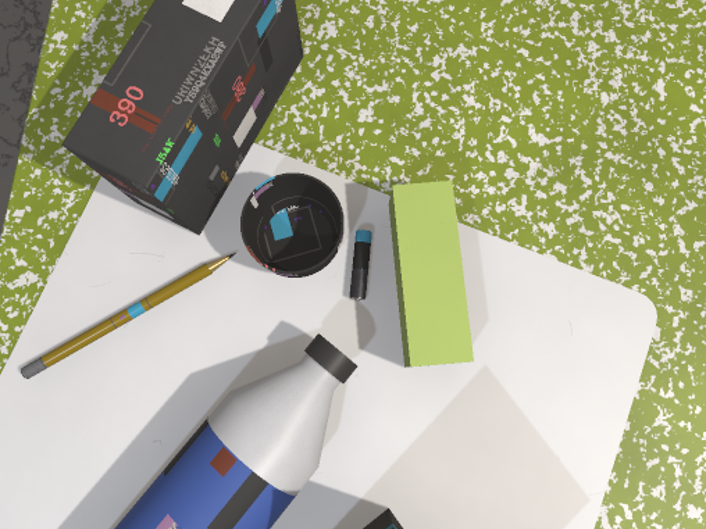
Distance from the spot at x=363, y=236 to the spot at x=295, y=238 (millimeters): 45mm
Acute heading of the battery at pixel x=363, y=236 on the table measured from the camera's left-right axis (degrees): 84 degrees
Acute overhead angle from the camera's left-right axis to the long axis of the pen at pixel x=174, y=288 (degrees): 31 degrees
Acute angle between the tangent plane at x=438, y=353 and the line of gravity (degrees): 90 degrees
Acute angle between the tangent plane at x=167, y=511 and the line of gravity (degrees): 64 degrees
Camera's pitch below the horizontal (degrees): 81 degrees
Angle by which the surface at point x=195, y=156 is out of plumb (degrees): 0 degrees
